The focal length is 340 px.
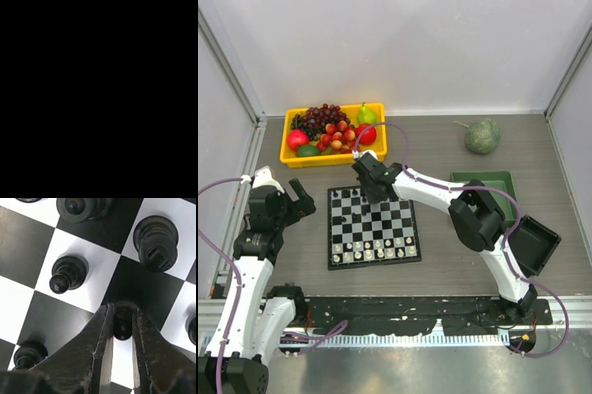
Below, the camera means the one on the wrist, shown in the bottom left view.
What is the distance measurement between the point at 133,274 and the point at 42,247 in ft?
0.140

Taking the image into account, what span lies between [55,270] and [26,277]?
1.8cm

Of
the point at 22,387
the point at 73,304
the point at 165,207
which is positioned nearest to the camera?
the point at 22,387

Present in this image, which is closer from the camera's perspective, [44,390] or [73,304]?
[44,390]

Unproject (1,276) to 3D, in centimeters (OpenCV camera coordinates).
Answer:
(-4.5, -0.9, 16.2)

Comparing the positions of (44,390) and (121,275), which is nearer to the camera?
(44,390)

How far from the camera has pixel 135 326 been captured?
0.123 metres

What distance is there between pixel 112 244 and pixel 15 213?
4.5 cm

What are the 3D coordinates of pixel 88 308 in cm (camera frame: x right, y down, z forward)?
(-0.4, 0.6, 16.1)

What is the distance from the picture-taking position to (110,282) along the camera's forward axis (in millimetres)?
155

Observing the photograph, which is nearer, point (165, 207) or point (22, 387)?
point (22, 387)

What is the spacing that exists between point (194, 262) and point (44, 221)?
0.069 metres

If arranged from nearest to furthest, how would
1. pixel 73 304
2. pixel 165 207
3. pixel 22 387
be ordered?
pixel 22 387
pixel 165 207
pixel 73 304

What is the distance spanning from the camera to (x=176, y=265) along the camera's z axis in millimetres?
149

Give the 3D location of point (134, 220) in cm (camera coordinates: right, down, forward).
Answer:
(1.6, -3.3, 14.4)

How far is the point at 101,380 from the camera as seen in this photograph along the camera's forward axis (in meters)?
0.100

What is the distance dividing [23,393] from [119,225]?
0.116 m

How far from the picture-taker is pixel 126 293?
15.6 cm

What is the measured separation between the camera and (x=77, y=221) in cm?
11.1

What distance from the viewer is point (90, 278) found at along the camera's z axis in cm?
15.6

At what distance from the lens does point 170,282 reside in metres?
0.151

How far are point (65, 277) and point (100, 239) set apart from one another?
1.02 inches

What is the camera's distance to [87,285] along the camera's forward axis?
0.517ft
